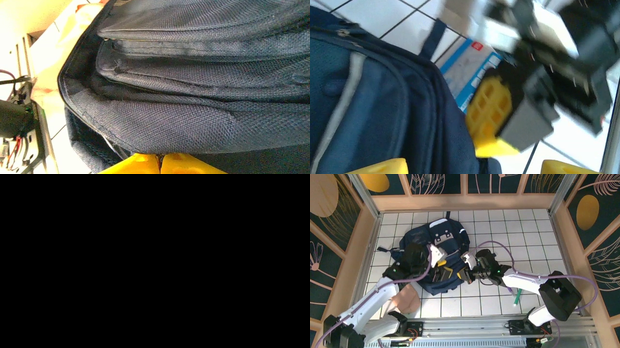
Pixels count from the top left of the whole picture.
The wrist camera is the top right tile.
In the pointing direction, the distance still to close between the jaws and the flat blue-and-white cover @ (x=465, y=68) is 26.9 cm.
